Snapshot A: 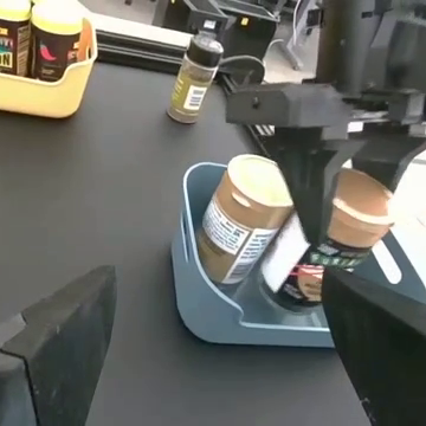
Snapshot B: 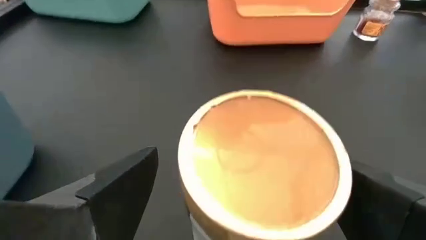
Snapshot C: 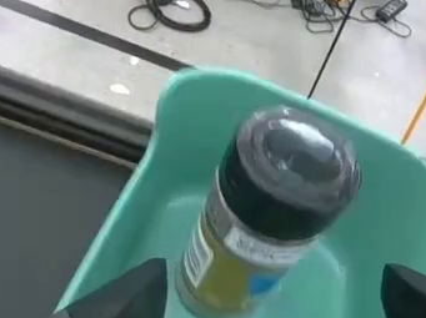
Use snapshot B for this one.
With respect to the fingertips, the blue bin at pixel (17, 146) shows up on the left side of the frame.
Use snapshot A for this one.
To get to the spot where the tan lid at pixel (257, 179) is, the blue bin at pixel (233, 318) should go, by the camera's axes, 2 centimetres right, 10 centimetres up and 2 centimetres forward.
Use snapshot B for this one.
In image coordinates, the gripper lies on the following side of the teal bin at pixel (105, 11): right.
